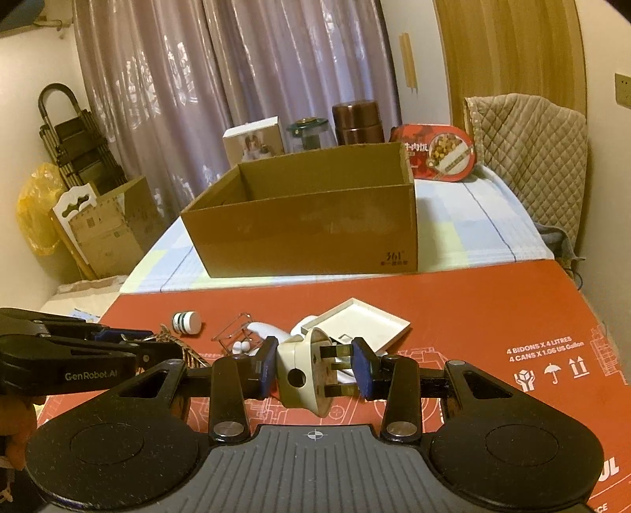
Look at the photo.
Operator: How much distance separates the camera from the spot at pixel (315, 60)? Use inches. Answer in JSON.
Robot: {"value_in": 47.5}
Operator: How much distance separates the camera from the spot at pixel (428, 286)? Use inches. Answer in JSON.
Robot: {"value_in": 14.3}
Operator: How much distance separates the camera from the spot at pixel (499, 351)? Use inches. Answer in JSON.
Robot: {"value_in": 10.3}
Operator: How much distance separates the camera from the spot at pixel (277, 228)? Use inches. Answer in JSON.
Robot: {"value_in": 15.3}
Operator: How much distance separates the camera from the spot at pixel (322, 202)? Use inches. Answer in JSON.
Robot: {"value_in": 13.8}
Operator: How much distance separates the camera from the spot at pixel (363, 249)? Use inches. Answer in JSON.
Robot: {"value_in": 15.1}
